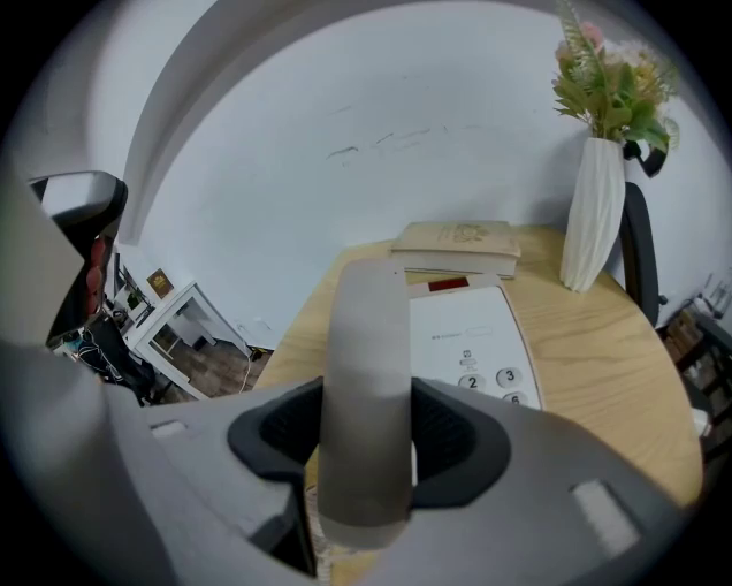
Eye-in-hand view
Distance of the spot at pixel (399, 134) relative to the grey handset at (365, 390)? I need it in millimeters. Reply in plain English.
~473 mm
Distance of the spot at pixel (267, 317) relative to the spot at pixel (412, 185)? I need it in millimeters. Reply in plain English.
~949 mm
Distance of the spot at pixel (456, 340) relative to the spot at pixel (345, 176)? I need it in millimeters. Reply in plain English.
~449 mm
Distance of the spot at pixel (358, 164) relative to the spot at pixel (425, 272)? I need it in millimeters. Reply in plain English.
~313 mm
What is the distance between the camera and the grey handset at (365, 390)? I need it in millimeters. Reply in plain English.
It's 90 mm away.
